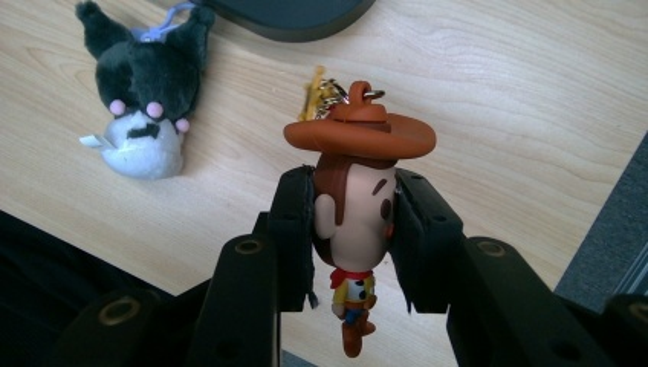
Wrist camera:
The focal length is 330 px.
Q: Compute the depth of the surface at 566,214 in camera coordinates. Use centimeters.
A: 25.9 centimeters.
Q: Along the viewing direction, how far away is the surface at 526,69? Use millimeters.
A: 252 millimeters.
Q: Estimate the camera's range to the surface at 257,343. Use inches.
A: 1.9 inches.
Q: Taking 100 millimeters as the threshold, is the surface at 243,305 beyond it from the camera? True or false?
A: False.
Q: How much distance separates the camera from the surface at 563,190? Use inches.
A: 10.1 inches.
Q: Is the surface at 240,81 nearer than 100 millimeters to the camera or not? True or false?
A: False.
